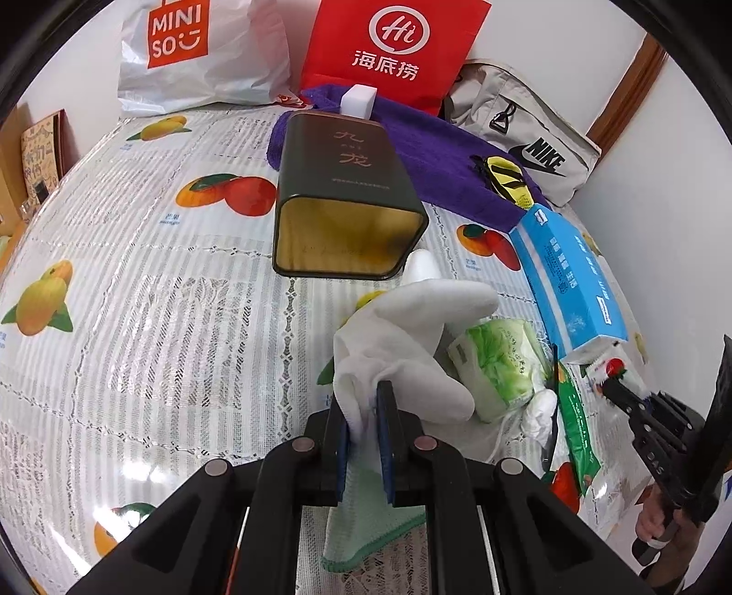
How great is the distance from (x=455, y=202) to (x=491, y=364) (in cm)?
18.0

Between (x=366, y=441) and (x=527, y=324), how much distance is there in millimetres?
139

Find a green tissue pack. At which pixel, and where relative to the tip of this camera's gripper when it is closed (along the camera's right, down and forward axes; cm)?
[499,366], offset (8.0, -0.6, 1.7)

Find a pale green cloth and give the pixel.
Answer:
[366, 531]

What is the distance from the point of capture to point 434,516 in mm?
49

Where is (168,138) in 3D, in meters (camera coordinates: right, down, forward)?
(-0.213, -0.198, 0.207)

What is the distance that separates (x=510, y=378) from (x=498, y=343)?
0.022 m

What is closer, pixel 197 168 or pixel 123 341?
pixel 123 341

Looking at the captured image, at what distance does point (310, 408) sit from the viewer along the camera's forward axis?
13.2cm

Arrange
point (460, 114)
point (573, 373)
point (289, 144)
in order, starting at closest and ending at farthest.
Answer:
point (289, 144), point (573, 373), point (460, 114)

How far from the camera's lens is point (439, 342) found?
0.513 feet

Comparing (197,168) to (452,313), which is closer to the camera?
(452,313)

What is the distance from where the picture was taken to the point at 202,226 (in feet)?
0.548

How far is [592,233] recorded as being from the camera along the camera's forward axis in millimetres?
550

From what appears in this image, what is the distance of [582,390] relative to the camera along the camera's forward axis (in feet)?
0.658

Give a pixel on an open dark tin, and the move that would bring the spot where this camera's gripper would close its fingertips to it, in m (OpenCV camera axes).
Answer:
(348,197), offset (-0.006, -0.092, -0.005)

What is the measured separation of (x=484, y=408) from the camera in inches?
5.58

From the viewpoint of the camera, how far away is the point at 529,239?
0.818 ft

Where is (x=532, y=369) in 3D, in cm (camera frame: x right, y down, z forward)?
(11.1, 3.3, 15.6)

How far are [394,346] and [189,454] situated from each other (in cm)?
11.1

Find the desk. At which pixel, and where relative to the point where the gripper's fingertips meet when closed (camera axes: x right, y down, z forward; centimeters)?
(137, 284), offset (-13.7, -5.6, 0.1)

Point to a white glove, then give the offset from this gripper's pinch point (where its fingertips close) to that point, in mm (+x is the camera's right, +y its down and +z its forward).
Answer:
(412, 339), offset (25, -24, 4)
